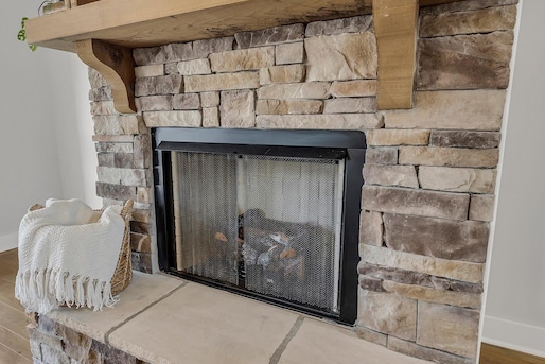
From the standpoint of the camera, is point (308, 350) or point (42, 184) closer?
point (308, 350)

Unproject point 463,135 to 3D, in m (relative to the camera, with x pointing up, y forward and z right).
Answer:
(0.13, 0.91, 0.53)

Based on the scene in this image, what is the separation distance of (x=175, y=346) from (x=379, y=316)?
68cm

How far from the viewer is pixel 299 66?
3.61ft

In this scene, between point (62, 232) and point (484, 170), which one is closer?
point (484, 170)

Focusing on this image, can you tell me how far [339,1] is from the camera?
2.93 feet

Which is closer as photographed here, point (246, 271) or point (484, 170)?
point (484, 170)

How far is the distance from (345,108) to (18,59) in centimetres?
275

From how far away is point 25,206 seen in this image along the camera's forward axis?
2722mm

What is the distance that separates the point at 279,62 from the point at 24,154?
2533mm

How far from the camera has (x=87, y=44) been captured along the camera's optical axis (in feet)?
4.17

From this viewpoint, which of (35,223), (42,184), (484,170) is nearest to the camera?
(484,170)

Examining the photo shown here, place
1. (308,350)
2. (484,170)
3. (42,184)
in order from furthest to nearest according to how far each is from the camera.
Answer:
(42,184) → (308,350) → (484,170)

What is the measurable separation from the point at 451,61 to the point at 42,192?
308cm

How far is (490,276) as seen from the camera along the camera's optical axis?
1.51 m

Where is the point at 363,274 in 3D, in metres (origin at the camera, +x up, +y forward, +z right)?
(-0.31, 1.11, 0.30)

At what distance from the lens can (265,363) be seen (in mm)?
1040

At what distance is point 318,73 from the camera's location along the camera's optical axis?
1.08 m

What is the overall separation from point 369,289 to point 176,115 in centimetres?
101

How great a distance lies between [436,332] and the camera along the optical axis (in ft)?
3.37

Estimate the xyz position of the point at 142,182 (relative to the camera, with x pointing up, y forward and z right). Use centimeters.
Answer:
(0, 155, -60)

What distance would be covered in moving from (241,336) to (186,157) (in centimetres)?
79

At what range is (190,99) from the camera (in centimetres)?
135
